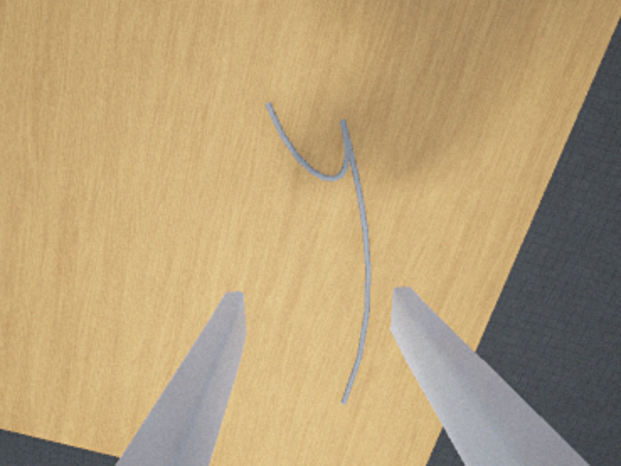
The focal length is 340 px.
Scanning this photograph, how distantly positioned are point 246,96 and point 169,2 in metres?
0.106

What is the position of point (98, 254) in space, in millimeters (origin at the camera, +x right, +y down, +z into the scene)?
(-228, 22, 350)

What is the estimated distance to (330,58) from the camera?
0.304 m

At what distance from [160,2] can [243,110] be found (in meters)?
0.118

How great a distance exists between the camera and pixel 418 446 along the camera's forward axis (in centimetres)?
42.1

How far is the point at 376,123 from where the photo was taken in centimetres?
32.0

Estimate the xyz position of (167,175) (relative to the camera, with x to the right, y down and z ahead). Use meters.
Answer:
(-0.145, -0.059, 0.329)

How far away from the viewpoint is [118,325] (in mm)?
373

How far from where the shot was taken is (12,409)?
0.400m

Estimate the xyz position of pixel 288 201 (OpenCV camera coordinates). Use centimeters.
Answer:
(-2.3, -3.4, 33.9)

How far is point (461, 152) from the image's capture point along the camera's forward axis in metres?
0.329

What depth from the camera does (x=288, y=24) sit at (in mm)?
295

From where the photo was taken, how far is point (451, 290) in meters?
0.368

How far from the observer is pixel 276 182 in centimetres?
33.3
